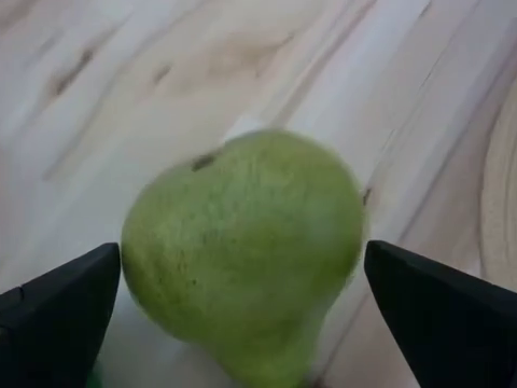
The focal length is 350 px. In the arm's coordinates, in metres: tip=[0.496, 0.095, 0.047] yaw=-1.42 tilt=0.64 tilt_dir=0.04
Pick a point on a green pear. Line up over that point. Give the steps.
Green pear: at (242, 253)
Where the gripper would land: (243, 258)
Offset right in the image ≈ -0.003 m
Offset up in the image ≈ -0.001 m
Image right, in the arm's axes = (cos(yaw), sin(yaw)) = (cos(-1.42), sin(-1.42)) = (0.150, -0.989)
Image up, in the arm's axes = (-sin(yaw), cos(yaw)) = (0.989, 0.150)
Move = offset right * image right + offset up * image up = -0.003 * (0.150, -0.989) + (-0.001) * (0.989, 0.150) = (-0.001, 0.003) m
New position = tip + move = (0.496, 0.095) + (-0.001, 0.003) = (0.495, 0.098) m
Length of the move = sqrt((-0.001)^2 + 0.003^2) = 0.003 m
Lined up to begin with (within 0.02 m)? 0.003 < 0.02, so yes
